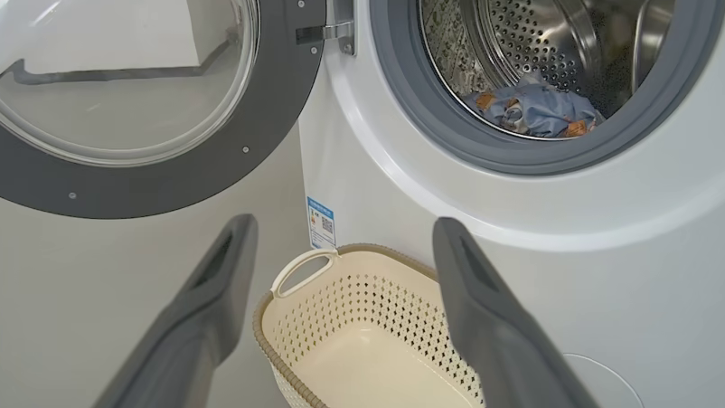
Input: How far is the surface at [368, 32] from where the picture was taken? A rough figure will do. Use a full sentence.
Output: The camera's distance to the surface at [368, 32] comes out to 49cm.
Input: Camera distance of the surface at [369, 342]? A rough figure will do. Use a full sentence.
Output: Along the camera's viewing axis, the surface at [369, 342] is 64cm out.
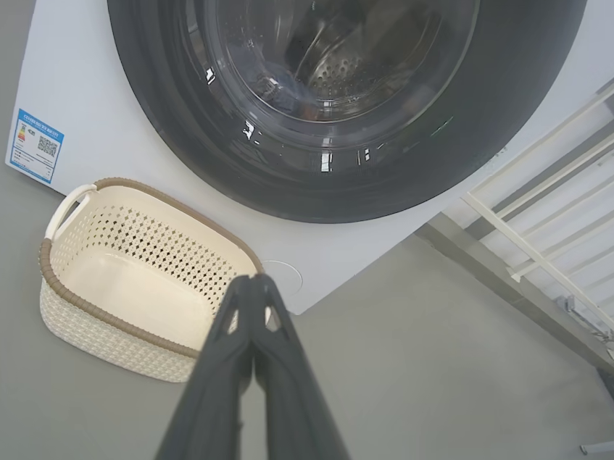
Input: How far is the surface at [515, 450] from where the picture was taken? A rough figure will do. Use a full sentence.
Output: The camera's distance to the surface at [515, 450] comes out to 97cm.
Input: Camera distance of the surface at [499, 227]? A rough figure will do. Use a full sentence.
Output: Along the camera's viewing axis, the surface at [499, 227] is 156cm out.
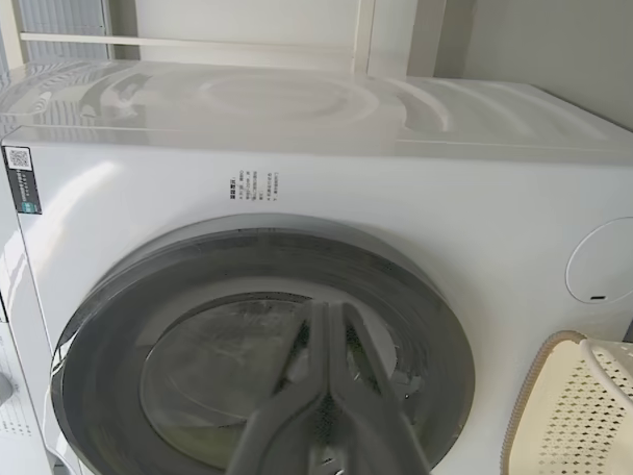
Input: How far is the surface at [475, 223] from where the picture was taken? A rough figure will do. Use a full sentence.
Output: The camera's distance to the surface at [475, 223] comes out to 49cm.
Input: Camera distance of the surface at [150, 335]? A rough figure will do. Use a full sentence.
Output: Along the camera's viewing axis, the surface at [150, 335] is 51cm out.
